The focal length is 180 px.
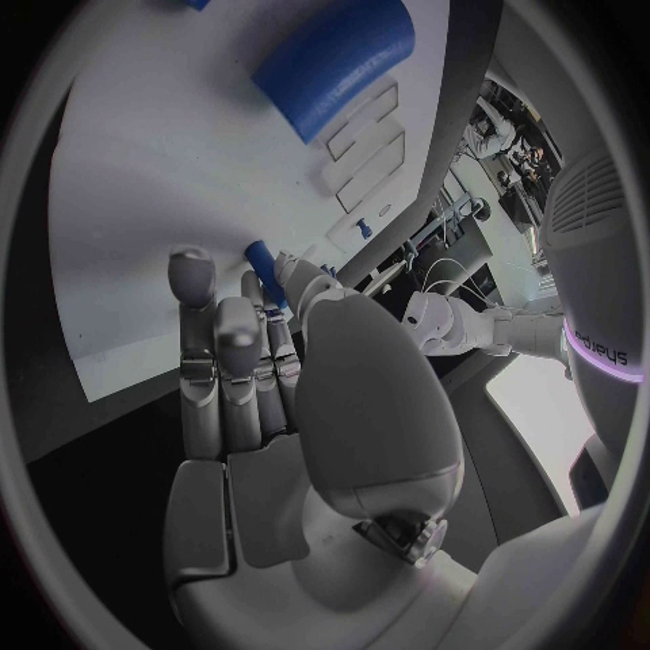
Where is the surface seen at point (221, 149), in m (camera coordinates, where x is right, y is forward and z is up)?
(-0.046, 0.062, 0.065)

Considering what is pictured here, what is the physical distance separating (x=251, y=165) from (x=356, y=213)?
0.460 ft

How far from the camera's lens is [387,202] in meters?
0.221

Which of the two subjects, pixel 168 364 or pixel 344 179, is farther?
pixel 168 364

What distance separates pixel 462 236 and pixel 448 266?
257 mm

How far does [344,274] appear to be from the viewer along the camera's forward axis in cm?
44.5

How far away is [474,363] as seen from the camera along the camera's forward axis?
2176mm

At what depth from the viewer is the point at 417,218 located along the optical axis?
1.493ft

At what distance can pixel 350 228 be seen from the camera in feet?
0.708

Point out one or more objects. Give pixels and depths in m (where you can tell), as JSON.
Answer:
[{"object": "board", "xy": [150, 190]}, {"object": "peg", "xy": [264, 271], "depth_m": 0.119}]

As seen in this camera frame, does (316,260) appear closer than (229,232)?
No

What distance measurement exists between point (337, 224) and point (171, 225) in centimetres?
17.0

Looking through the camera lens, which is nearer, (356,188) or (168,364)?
(356,188)

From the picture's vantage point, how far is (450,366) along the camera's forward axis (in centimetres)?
259.5

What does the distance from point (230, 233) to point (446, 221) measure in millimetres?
1657

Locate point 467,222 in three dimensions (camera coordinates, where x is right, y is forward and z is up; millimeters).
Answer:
(1229, 1142, 685)

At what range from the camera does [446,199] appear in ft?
4.181

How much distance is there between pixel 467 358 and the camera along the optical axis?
7.791 feet
